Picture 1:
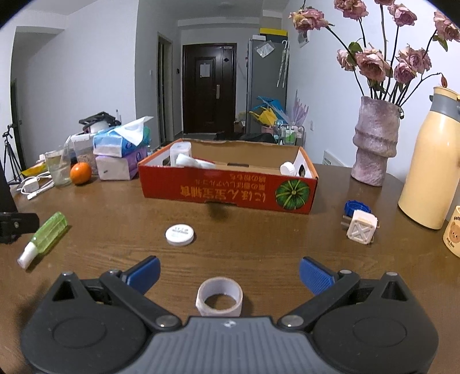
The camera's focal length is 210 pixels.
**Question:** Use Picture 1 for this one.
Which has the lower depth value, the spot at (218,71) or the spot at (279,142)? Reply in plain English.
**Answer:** Comparing how far the spot at (218,71) and the spot at (279,142) are from the camera, the nearer is the spot at (279,142).

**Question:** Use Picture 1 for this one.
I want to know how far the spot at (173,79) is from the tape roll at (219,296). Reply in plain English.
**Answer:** The vector from the spot at (173,79) to the tape roll at (219,296) has a length of 4409 millimetres.

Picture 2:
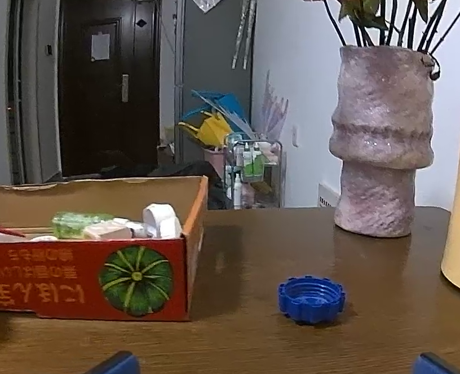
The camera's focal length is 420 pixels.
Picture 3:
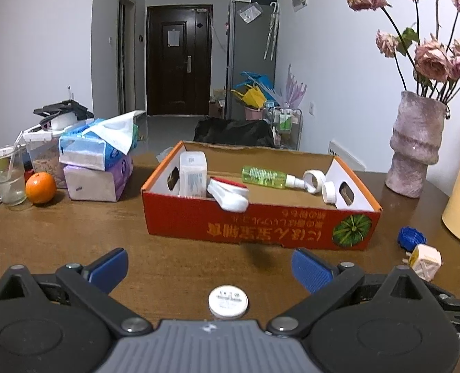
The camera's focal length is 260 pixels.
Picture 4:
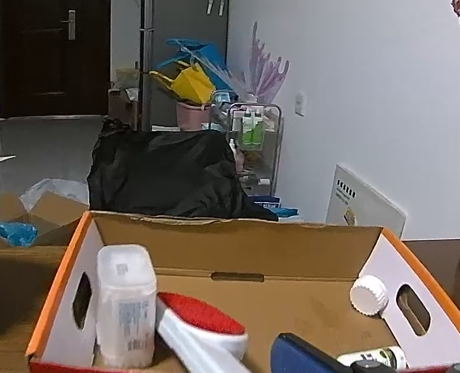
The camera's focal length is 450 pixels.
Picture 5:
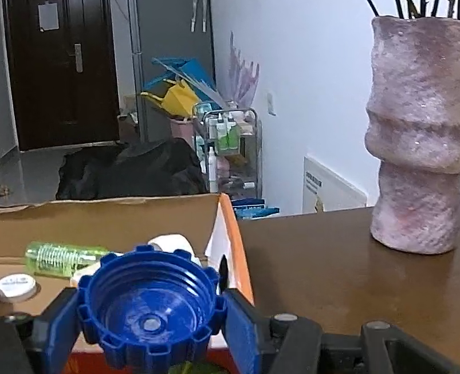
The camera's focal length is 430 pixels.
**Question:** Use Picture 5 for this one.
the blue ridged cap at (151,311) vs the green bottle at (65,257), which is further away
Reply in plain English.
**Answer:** Looking at the blue ridged cap at (151,311) and the green bottle at (65,257), the one further back is the green bottle.

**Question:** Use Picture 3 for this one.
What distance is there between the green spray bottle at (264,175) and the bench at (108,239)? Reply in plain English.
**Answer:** Measured point to point, the green spray bottle at (264,175) and the bench at (108,239) are 303 millimetres apart.

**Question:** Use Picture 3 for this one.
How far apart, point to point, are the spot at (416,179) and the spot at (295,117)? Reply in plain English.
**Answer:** Going straight from the spot at (416,179) to the spot at (295,117) covers 1492 millimetres.

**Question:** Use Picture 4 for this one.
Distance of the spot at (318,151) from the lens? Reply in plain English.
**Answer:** From the lens, the spot at (318,151) is about 1672 millimetres away.

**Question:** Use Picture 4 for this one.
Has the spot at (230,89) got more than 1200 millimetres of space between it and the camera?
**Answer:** Yes.

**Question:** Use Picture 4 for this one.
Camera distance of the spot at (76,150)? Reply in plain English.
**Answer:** The scene depth at the spot at (76,150) is 3276 millimetres.

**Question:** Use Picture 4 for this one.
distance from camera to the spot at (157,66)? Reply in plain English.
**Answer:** The z-distance from the camera to the spot at (157,66) is 2526 millimetres.

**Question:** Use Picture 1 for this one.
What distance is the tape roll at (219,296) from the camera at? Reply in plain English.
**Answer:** The tape roll at (219,296) is at a depth of 213 millimetres.

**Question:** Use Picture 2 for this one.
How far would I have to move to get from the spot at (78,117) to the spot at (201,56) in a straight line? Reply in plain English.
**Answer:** As the crow flies, the spot at (78,117) to the spot at (201,56) is 2161 millimetres.

